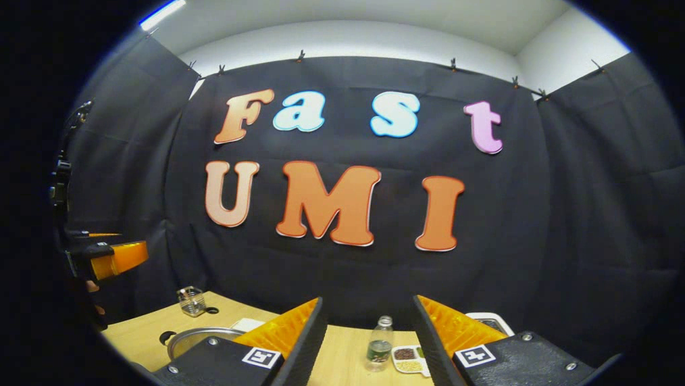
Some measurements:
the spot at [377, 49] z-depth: 1052 millimetres
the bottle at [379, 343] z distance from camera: 372 millimetres
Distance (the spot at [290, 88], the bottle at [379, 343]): 1174 millimetres
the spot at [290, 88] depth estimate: 944 millimetres
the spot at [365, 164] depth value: 791 millimetres
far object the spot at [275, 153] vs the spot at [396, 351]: The spot at [275, 153]
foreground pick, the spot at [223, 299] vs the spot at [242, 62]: The spot at [223, 299]
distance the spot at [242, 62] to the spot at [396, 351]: 2021 millimetres
